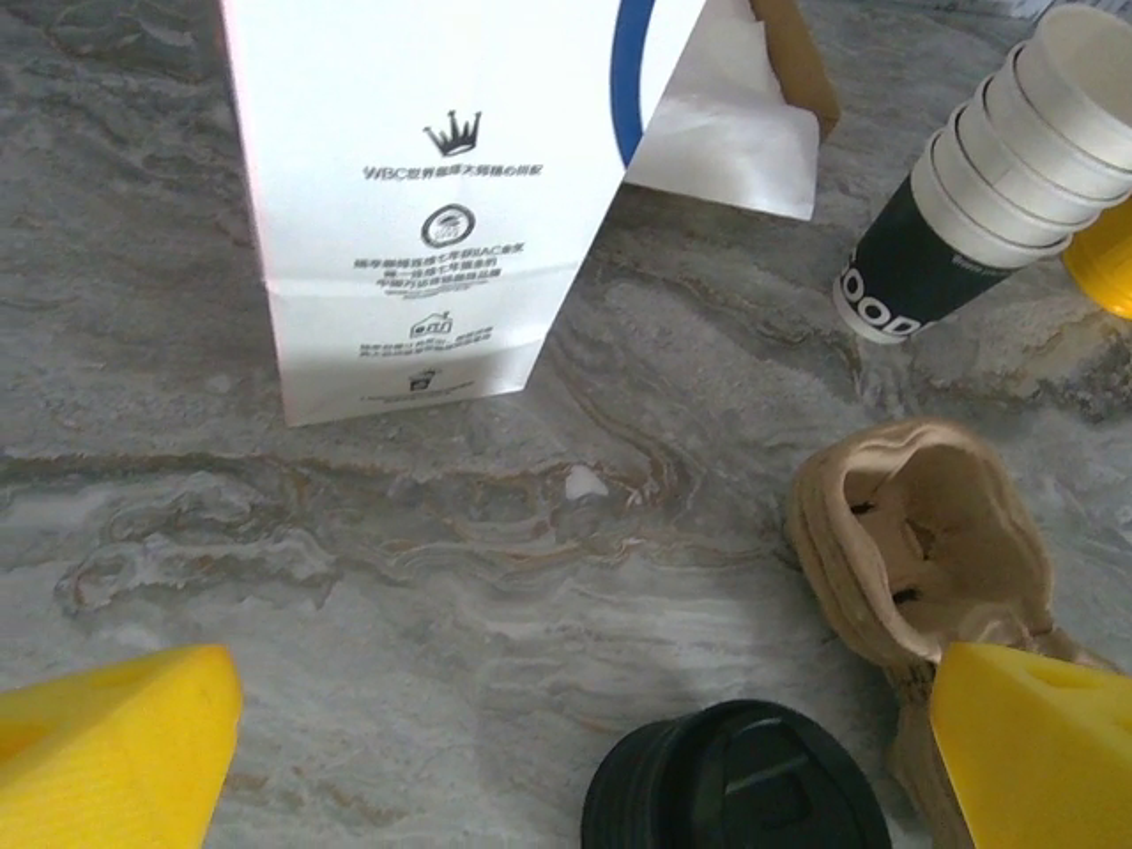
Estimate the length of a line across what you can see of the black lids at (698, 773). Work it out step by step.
Actual size ≈ 10.4 cm
Edges: (595, 773), (862, 773)
Size in pixels = 862 - 595 = 267 px
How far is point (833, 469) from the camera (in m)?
0.303
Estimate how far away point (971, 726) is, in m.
0.085
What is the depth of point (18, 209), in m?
0.335
